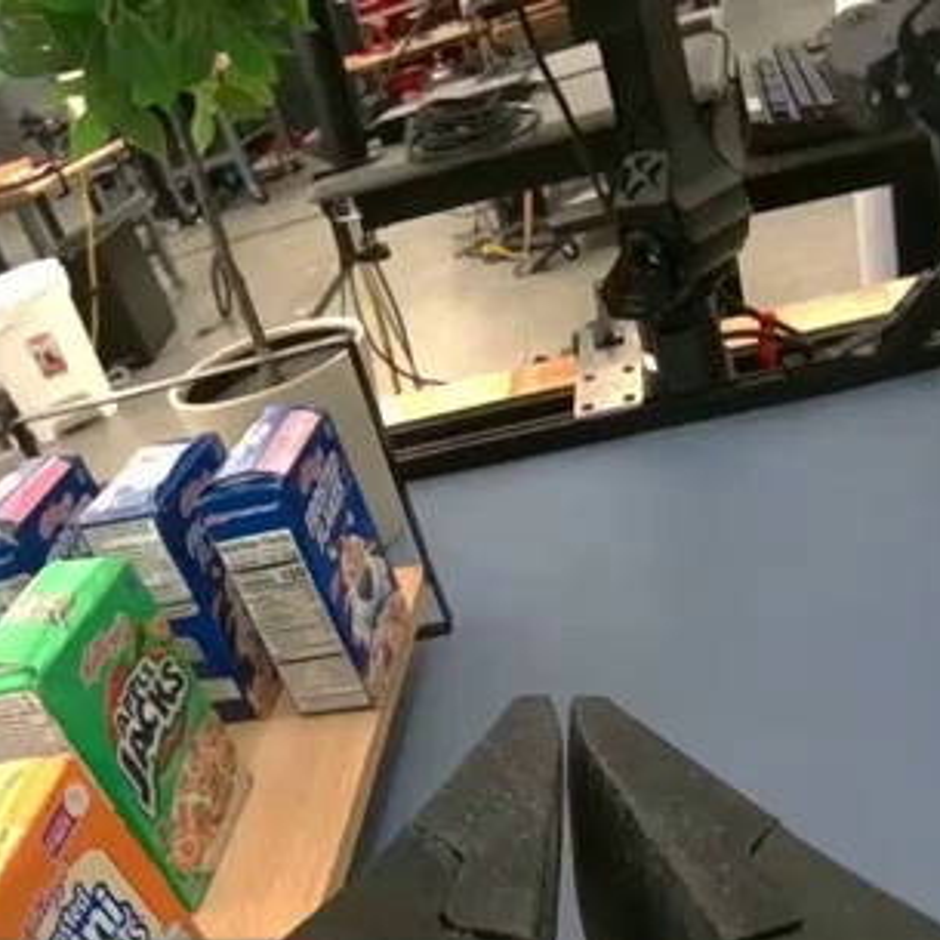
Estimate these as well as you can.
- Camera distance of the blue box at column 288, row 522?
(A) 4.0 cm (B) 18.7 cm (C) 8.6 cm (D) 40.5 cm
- (D)
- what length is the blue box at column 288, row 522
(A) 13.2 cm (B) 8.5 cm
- (A)
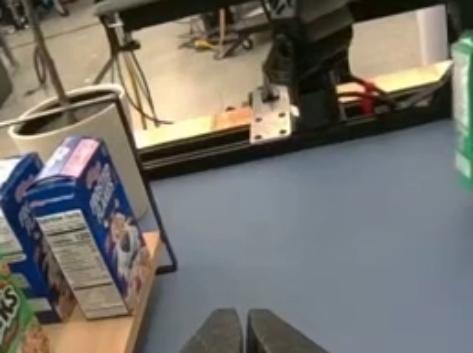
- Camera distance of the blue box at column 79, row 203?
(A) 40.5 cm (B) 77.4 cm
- (A)
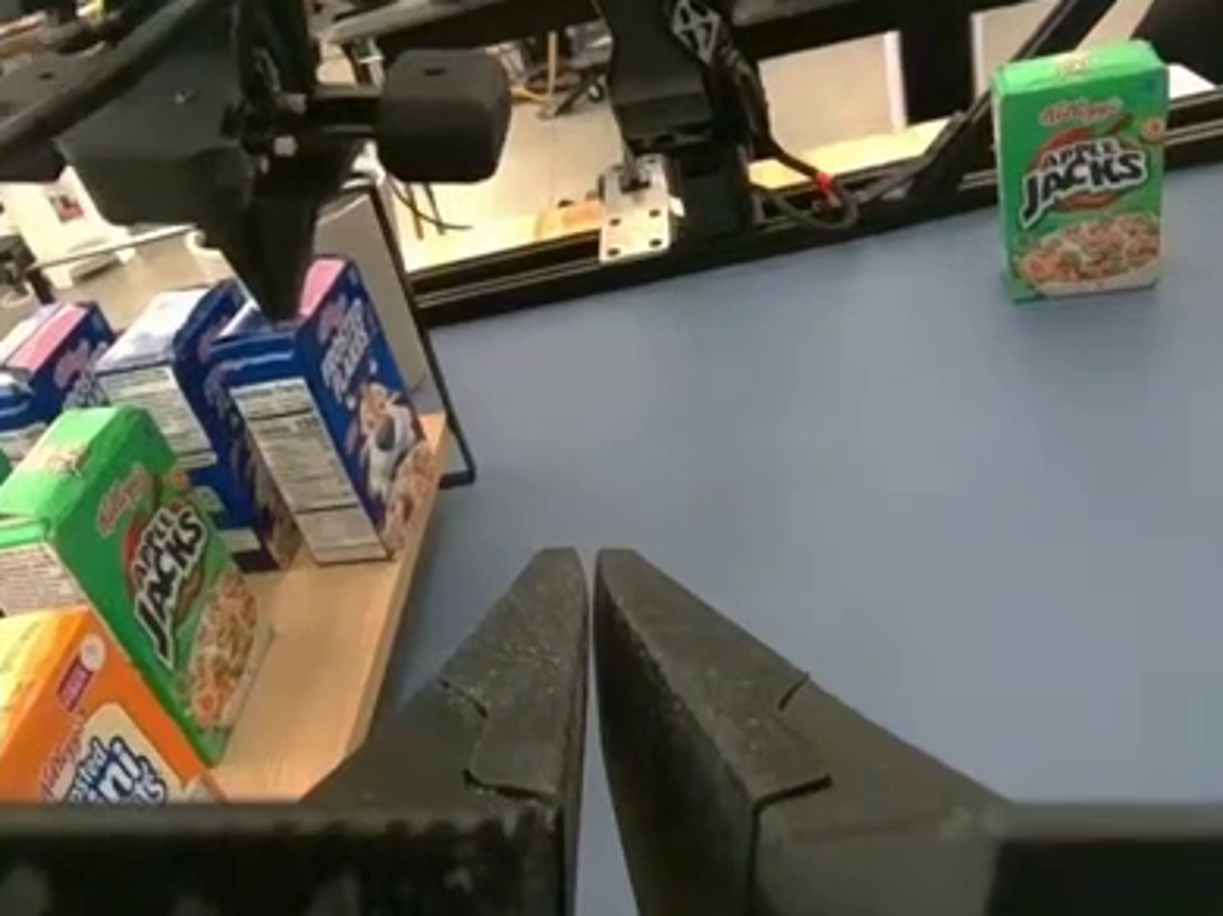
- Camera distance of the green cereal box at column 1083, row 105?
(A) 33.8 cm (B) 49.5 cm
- (B)
